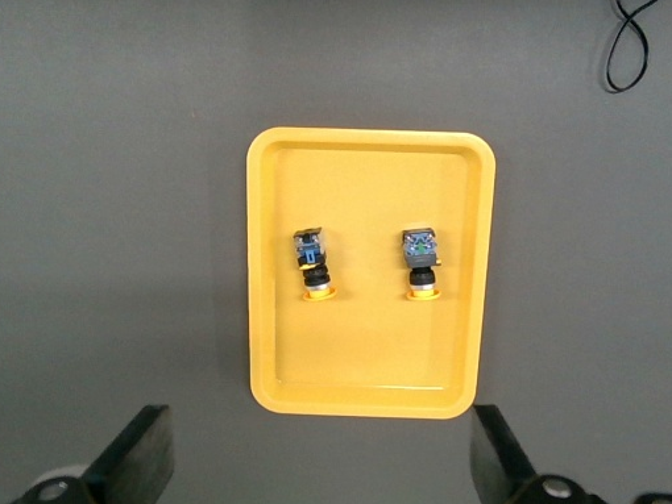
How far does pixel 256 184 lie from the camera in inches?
21.61

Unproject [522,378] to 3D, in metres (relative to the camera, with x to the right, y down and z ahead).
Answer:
(0.227, 0.154, 0.616)

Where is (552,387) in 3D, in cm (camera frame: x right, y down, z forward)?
(26.4, 16.5, 61.7)

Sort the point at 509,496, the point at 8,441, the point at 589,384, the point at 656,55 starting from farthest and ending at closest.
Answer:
the point at 8,441
the point at 589,384
the point at 656,55
the point at 509,496

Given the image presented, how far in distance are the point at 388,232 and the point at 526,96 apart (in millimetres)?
210

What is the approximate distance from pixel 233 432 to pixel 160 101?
1.347 feet

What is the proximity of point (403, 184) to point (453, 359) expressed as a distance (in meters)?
0.220

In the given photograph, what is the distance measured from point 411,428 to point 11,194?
1.825 feet

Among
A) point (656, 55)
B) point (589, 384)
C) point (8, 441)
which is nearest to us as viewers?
point (656, 55)

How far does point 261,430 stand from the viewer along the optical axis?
2.131ft

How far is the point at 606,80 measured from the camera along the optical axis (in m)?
0.534

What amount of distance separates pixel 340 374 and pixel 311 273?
14.7 centimetres

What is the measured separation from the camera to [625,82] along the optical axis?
0.534 m

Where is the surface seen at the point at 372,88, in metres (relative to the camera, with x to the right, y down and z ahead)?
(0.039, -0.177, 0.549)

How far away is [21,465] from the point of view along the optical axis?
67.7 centimetres

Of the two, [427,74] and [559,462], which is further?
[559,462]

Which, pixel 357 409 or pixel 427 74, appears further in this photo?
pixel 357 409

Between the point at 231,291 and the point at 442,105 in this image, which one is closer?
the point at 442,105

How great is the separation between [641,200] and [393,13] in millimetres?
343

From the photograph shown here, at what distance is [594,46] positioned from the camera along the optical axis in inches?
20.76

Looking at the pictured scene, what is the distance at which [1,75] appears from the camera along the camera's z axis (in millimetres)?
565

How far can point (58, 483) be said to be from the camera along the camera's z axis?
0.107 m

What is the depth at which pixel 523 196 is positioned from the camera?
0.566 m
